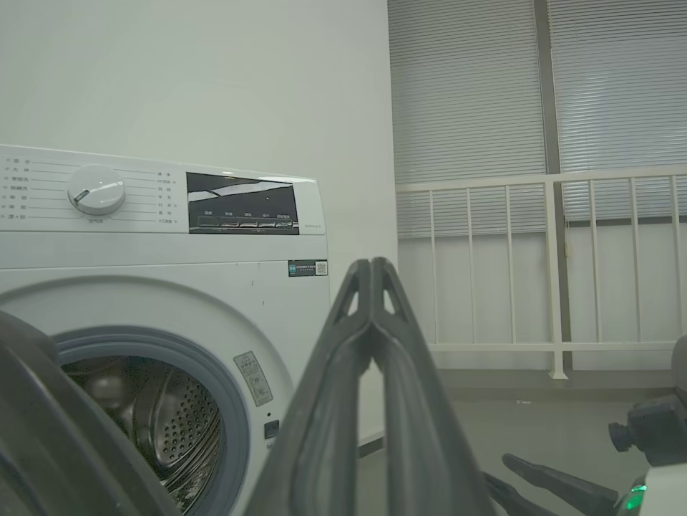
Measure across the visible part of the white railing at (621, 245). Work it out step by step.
True size ≈ 83.0 cm
Edges: (616, 170), (628, 350)
Size in pixels = sqrt((628 - 616)^2 + (350 - 170)^2) = 180 px
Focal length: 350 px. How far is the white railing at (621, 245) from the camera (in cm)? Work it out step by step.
Depth = focal length * true size / size in pixels = 350 * 83.0 / 180 = 161.4 cm
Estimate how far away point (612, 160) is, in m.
1.623
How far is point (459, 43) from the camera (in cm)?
175.3
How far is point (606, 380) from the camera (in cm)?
159.6
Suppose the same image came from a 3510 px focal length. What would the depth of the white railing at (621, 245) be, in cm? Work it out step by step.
Depth = focal length * true size / size in pixels = 3510 * 83.0 / 180 = 1618.5 cm
